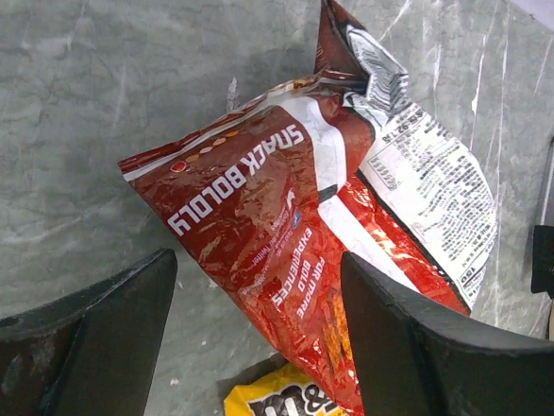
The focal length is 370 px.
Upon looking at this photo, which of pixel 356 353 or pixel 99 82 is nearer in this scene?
pixel 356 353

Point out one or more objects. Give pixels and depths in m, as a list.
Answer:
- red packet [264,203]: 0.150 m

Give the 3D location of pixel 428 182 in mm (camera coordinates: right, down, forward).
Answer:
(80, -13, 195)

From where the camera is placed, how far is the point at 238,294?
0.492ft

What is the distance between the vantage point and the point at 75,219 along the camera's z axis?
14.9 centimetres

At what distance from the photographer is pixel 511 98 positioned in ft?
1.109

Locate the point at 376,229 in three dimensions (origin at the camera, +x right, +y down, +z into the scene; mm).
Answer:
(54, 12, 201)

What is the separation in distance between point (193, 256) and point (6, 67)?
9.6 centimetres

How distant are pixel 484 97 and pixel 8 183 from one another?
33.7 centimetres

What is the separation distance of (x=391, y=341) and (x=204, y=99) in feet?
0.444

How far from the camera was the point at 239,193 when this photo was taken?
0.142 metres

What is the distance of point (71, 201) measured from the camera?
0.148 m

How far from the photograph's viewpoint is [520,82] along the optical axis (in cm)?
34.5

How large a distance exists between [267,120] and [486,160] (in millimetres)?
257

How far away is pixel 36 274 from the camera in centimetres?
14.3

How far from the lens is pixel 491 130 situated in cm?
32.4

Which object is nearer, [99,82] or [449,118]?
[99,82]

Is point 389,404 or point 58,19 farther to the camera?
point 58,19
